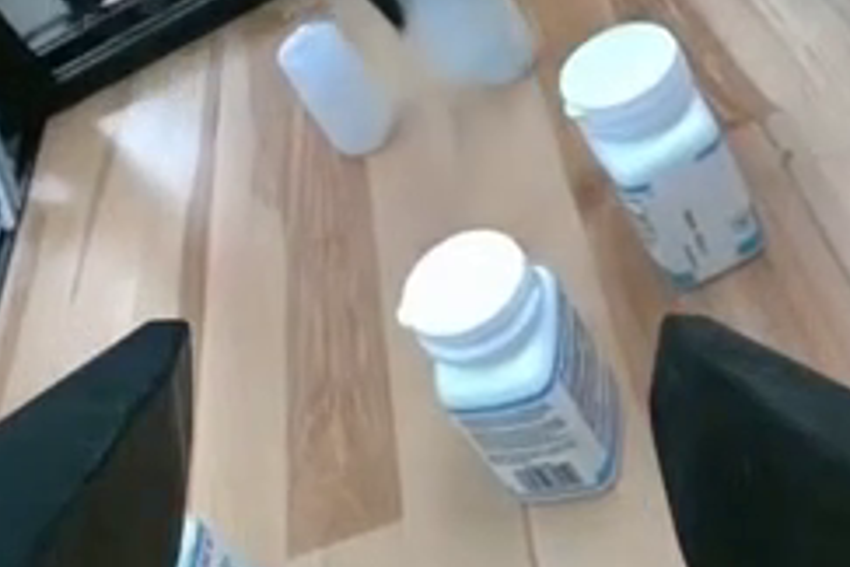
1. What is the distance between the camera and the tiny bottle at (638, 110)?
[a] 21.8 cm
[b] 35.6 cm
b
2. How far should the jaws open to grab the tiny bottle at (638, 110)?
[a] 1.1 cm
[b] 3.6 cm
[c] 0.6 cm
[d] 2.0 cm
b
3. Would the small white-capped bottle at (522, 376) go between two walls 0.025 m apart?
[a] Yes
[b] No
b
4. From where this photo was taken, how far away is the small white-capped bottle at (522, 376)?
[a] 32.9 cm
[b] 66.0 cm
a
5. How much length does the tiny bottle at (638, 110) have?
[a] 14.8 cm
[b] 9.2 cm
b
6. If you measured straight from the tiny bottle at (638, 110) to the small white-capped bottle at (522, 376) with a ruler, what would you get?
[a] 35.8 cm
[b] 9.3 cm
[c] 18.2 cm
b
